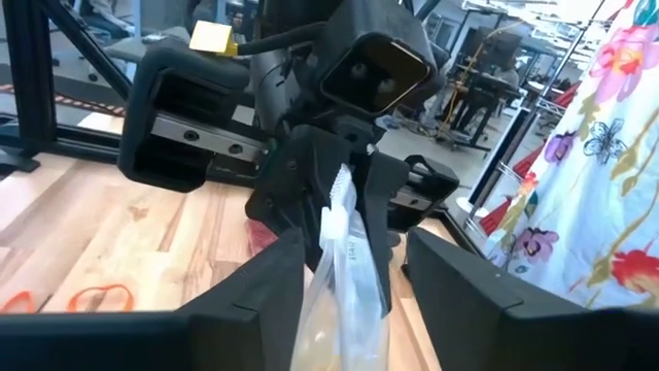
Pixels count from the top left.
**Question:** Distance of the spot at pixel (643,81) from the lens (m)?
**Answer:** 1.089 m

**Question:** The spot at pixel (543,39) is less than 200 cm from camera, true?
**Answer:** no

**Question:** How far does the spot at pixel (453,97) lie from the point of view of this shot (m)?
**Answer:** 4.508 m

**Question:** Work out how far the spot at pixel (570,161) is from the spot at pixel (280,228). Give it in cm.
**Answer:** 145.2 cm

